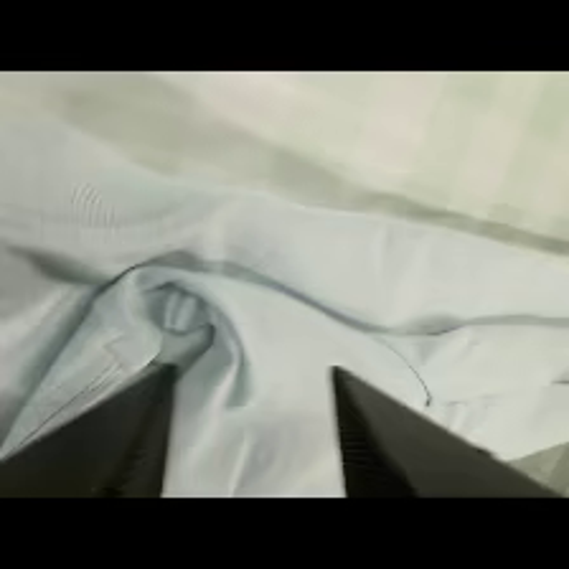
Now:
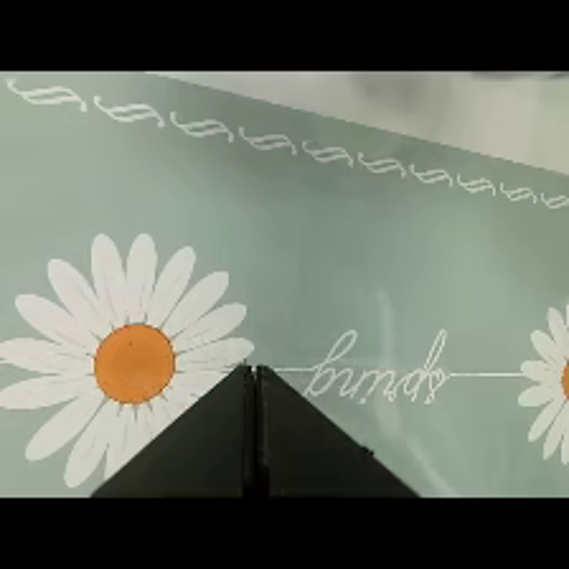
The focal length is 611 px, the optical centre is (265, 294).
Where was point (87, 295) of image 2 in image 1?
out of view
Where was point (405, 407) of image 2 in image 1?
out of view
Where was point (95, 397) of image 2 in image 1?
out of view
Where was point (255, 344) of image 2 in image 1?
out of view
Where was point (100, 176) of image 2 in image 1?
out of view
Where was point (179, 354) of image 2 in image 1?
out of view
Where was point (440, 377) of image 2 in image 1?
out of view
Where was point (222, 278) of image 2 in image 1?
out of view
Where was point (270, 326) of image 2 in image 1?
out of view
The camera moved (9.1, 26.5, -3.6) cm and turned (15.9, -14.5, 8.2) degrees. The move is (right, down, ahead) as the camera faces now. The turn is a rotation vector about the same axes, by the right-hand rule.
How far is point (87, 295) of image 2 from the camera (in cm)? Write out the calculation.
Match in image 1: out of view, so can't triangulate
Estimated depth ≈ 27.1 cm
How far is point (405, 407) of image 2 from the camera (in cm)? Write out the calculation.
Match in image 1: out of view, so can't triangulate
Estimated depth ≈ 35.6 cm
